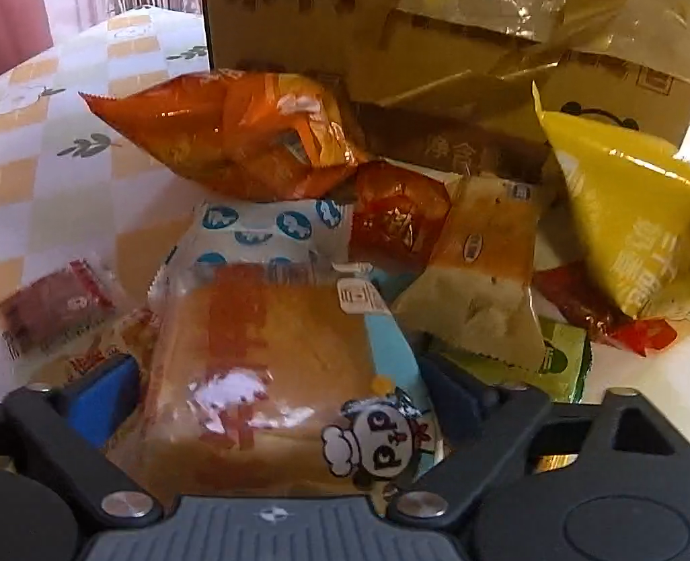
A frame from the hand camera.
How far into the scene is the surface at (237, 44), counting from the camera in cm? Reply in plain English.
=> I'd say 27.7 centimetres.
What's the distance from my viewpoint to the surface at (422, 368) in cm? Reply in plain English.
=> The depth is 12.8 centimetres.
What's the z-distance of the surface at (481, 126) from the camera in cm? Reply in plain English.
=> Around 26.3 centimetres.
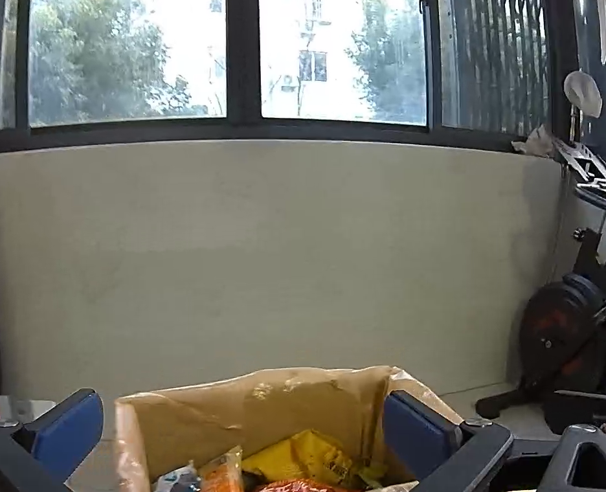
How far into the scene is the surface at (509, 31), counting from the camera in cm? Reply in plain English.
=> I'd say 194.5 centimetres.
What's the distance from my viewpoint to the surface at (297, 154) in cm? Reply in plain English.
=> The depth is 151.2 centimetres.
What's the z-distance of the surface at (100, 213) from the camera in cm? Reply in plain English.
=> Around 133.9 centimetres.
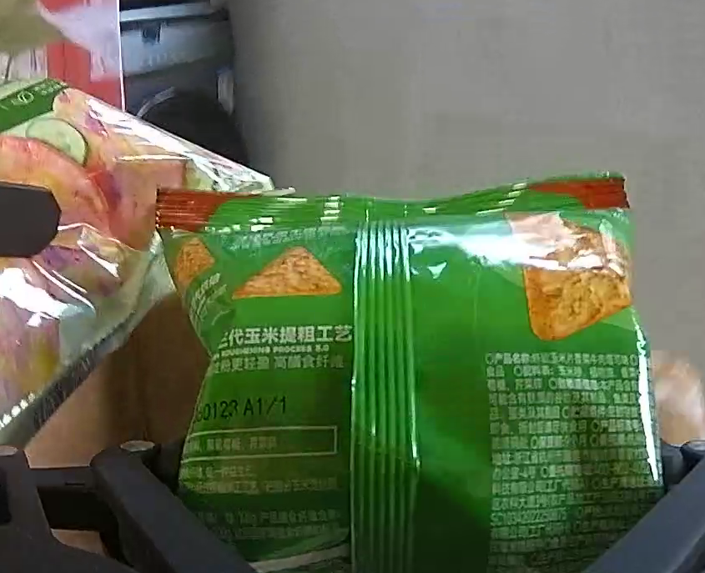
How far into the scene is the surface at (656, 47), counting from the camera in cm? Reply in plain English.
=> I'd say 101.5 centimetres.
What's the distance from my viewpoint to the surface at (539, 394) in cm? Reply in plain English.
=> The depth is 9.2 centimetres.
What's the z-distance of the surface at (472, 76) from the camera in cm? Reply in plain English.
=> Around 116.6 centimetres.
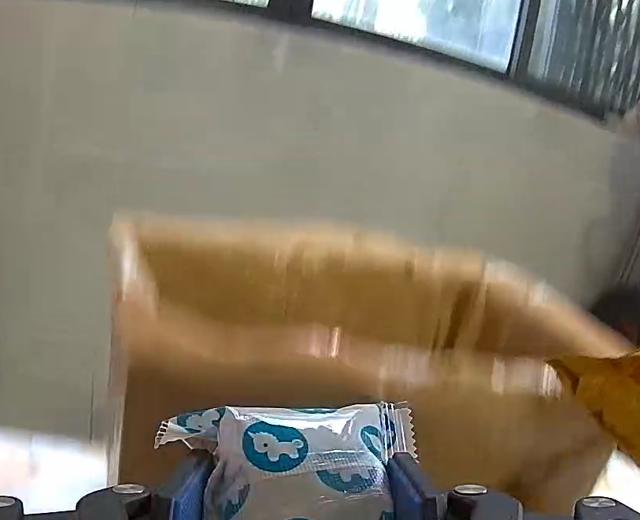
How far into the scene is the surface at (124, 15), counting from the camera in cm? Reply in plain English.
=> I'd say 123.8 centimetres.
What's the distance from my viewpoint to the surface at (391, 146) in cm? Reply in plain English.
=> The depth is 153.2 centimetres.
What's the z-distance of the surface at (635, 408) from the camera in cm? Reply in plain English.
=> Around 21.3 centimetres.
